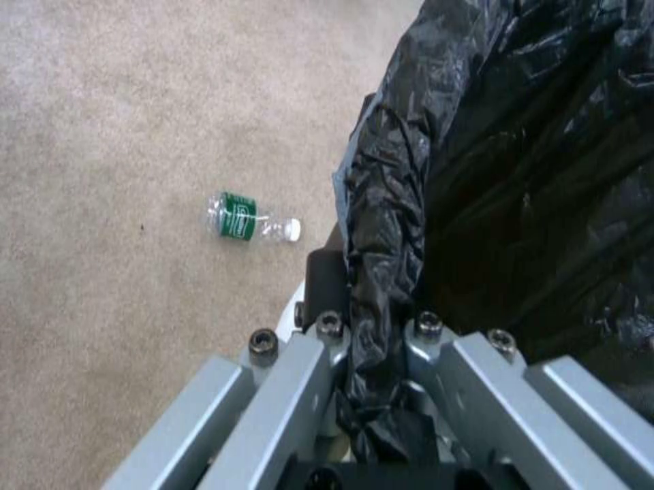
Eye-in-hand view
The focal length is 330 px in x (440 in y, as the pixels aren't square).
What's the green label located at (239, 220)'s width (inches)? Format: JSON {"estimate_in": 2.0}
